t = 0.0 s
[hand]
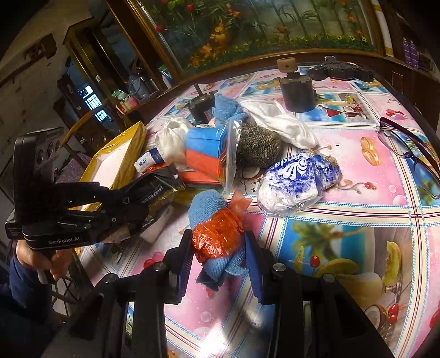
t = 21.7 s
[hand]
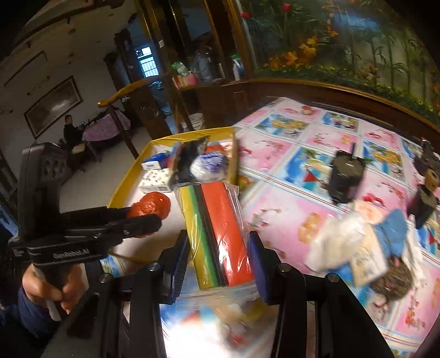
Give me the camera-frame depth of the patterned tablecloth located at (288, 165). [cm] Approximately 31 centimetres
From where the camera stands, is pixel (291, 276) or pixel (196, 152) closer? Pixel (291, 276)
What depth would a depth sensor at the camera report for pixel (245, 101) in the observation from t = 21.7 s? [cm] Approximately 141 centimetres
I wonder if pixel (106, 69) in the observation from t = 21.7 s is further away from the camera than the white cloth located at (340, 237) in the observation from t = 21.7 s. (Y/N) Y
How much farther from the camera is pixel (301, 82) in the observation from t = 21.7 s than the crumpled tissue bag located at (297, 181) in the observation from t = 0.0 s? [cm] 82 centimetres
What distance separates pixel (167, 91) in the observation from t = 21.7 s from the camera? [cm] Approximately 197 centimetres
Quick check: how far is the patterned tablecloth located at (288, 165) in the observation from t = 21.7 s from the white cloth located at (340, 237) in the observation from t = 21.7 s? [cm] Approximately 20 centimetres
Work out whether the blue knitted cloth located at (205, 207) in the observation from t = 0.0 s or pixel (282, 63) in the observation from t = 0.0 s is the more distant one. Pixel (282, 63) in the observation from t = 0.0 s
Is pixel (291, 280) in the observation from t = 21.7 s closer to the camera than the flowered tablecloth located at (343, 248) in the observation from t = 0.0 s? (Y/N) Y
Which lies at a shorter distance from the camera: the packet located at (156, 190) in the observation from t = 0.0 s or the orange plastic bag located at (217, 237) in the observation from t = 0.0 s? The orange plastic bag
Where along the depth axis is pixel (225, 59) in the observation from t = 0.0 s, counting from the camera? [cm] Approximately 109 centimetres
